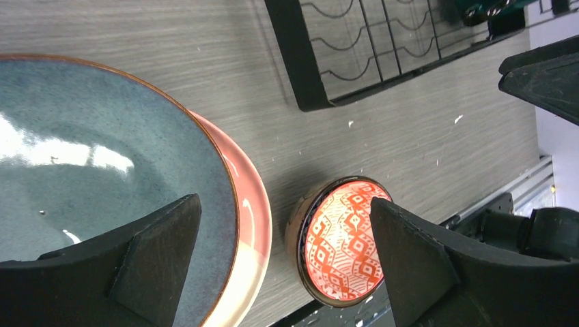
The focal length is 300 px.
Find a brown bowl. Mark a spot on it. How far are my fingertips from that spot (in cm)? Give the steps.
Where the fingertips would meet: at (283, 200), depth ≈ 14.9 cm
Brown bowl: at (330, 245), depth ≈ 33.0 cm
Ahead = object depth - fingertip depth = 33.0 - 14.9 = 18.1 cm
Right of the fingertips ≈ 4.9 cm
Down from the fingertips ≈ 7.3 cm
Distance = √(ahead² + right² + down²) = √(18.1² + 4.9² + 7.3²) = 20.1 cm
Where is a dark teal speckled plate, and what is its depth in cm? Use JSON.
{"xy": [109, 151], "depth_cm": 19.3}
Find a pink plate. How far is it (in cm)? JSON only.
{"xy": [254, 246], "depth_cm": 24.7}
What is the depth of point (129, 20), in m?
0.243
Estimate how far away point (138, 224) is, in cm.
9.9
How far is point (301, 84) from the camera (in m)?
0.282
